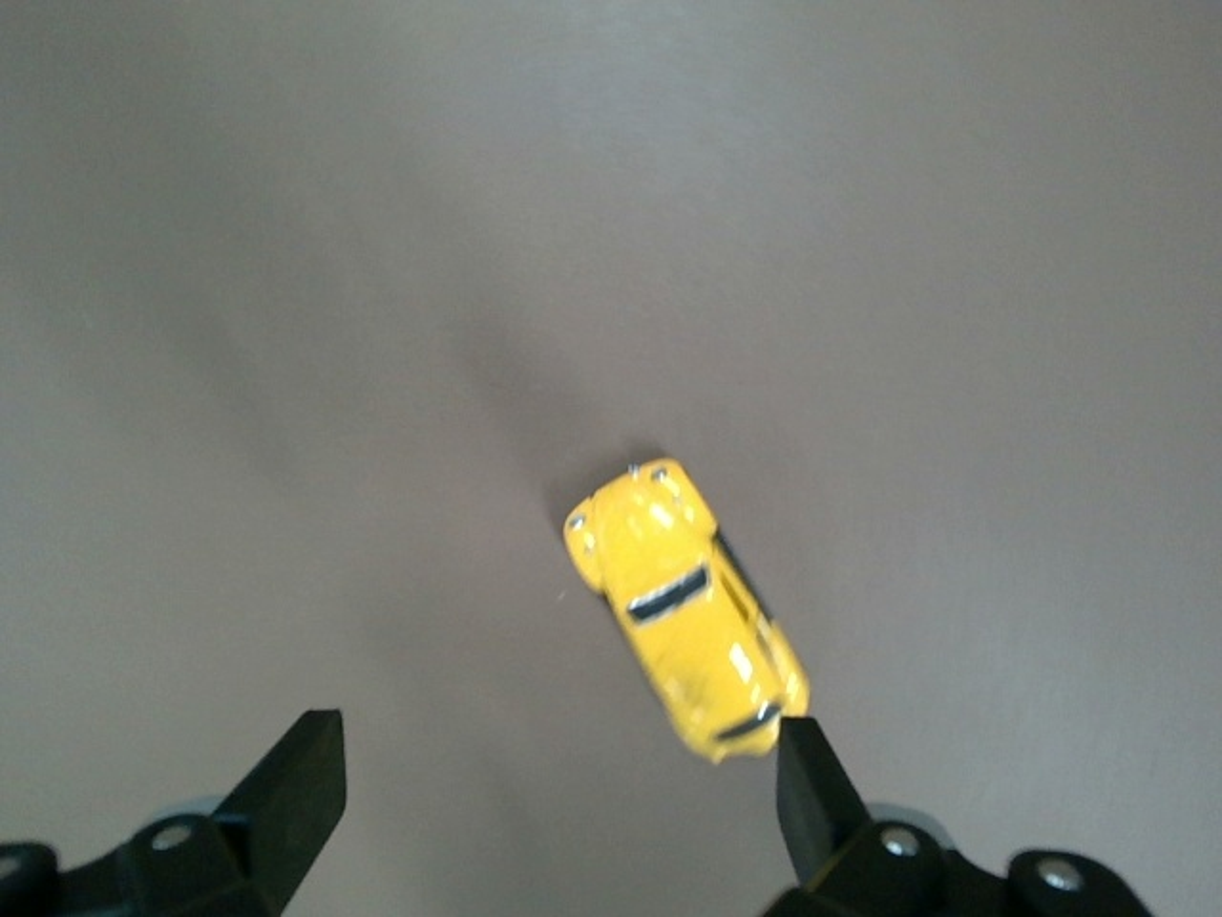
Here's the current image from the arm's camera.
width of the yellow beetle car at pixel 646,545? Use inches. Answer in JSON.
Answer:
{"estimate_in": 1.7}
